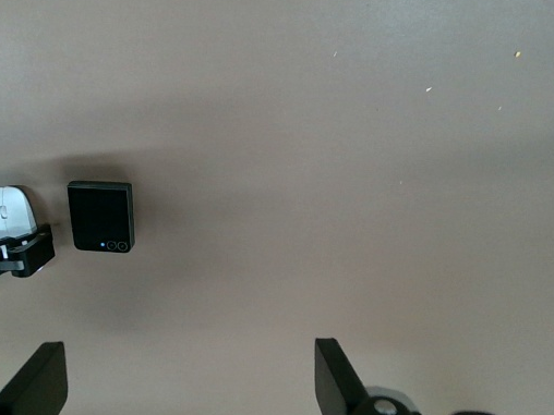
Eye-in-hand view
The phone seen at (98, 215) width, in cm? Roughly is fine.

7 cm or so.

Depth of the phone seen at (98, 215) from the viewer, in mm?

The depth is 488 mm.

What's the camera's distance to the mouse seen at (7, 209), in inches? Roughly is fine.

It's roughly 19 in from the lens.

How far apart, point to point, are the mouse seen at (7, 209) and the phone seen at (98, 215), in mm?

About 110 mm.

